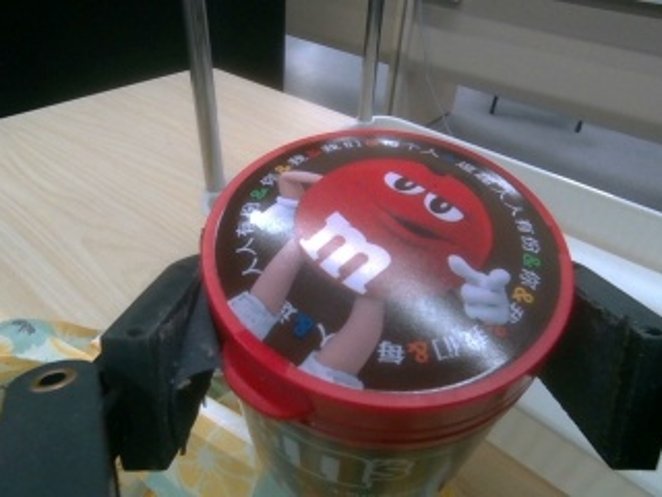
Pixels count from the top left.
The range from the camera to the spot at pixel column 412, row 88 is 1677 millimetres.
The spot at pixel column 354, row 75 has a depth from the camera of 2439 millimetres.
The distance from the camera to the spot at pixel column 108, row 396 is 65 millimetres.
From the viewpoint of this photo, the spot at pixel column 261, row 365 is 66 millimetres away.
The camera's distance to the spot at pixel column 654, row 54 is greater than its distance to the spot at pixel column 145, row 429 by 1132 millimetres.
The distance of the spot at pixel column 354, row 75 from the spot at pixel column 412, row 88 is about 852 millimetres.
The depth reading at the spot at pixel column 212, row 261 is 78 millimetres.
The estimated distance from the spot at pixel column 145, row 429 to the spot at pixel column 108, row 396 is 8 millimetres.
